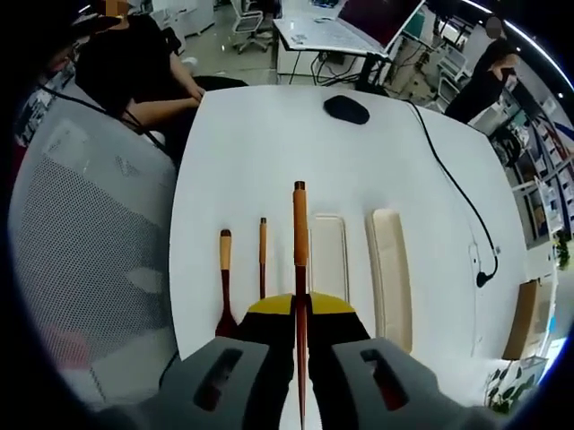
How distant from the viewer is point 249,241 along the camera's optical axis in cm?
25.3

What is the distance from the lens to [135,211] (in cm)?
22.3

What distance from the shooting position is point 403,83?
1.79 metres

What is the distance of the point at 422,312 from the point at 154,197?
1.646 feet

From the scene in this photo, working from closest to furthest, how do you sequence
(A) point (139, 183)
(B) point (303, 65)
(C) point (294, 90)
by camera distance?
(A) point (139, 183) < (C) point (294, 90) < (B) point (303, 65)

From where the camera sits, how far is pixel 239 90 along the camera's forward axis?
0.38 m

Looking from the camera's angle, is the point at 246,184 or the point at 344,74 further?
the point at 344,74

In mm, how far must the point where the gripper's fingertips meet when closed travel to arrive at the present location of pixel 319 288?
123

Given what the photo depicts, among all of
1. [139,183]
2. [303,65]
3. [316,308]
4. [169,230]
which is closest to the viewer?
[316,308]

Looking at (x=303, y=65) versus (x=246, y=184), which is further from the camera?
(x=303, y=65)

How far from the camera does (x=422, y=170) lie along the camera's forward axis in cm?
34.2

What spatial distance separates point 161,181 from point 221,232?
0.17 m

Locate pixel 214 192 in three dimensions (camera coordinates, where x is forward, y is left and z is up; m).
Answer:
(0.274, 0.126, 0.027)

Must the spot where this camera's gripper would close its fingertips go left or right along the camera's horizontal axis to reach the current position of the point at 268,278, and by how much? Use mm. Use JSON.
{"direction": "left", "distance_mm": 48}

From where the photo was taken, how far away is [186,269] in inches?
8.91

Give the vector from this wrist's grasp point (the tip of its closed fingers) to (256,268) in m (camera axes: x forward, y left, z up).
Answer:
(0.112, 0.065, -0.023)

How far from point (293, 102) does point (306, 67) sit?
5.951ft

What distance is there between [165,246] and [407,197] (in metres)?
0.45

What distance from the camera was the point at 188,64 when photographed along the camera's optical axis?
0.59 metres

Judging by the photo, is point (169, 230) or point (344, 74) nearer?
point (169, 230)

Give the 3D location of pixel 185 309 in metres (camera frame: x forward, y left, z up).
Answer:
(0.204, 0.155, -0.141)

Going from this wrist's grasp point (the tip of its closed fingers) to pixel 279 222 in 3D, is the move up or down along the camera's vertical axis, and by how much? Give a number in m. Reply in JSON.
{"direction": "up", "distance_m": 0.036}

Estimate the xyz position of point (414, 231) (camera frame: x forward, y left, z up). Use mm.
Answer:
(285, -208, -39)

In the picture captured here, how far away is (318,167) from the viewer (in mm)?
310

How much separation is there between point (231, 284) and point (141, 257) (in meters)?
0.16

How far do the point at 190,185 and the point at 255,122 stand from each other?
0.17 m

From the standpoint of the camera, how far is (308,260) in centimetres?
25.1
